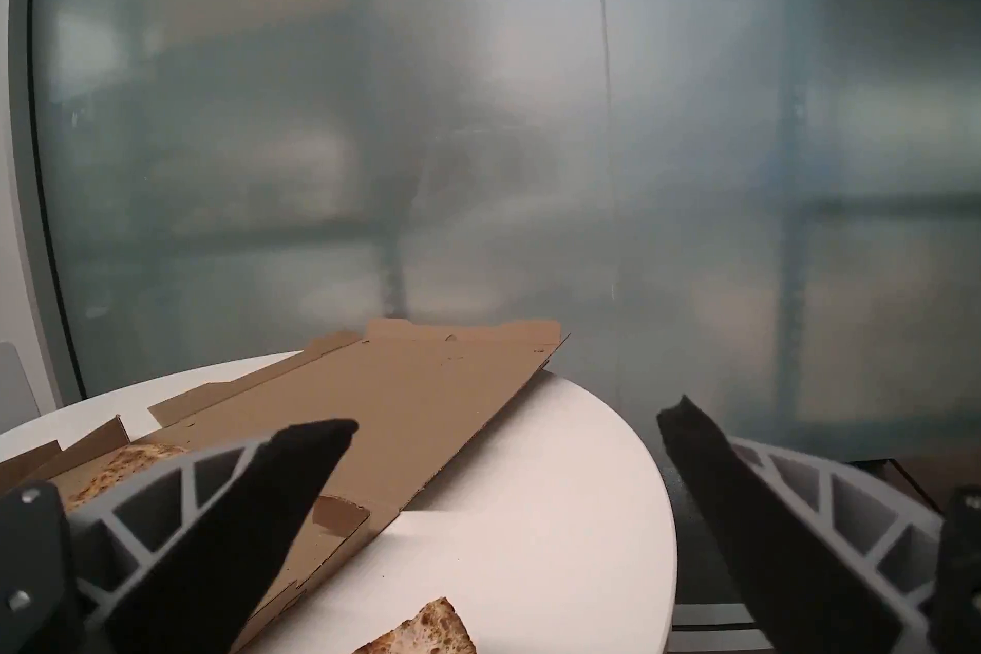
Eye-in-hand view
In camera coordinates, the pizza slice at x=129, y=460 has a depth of 0.491 m.
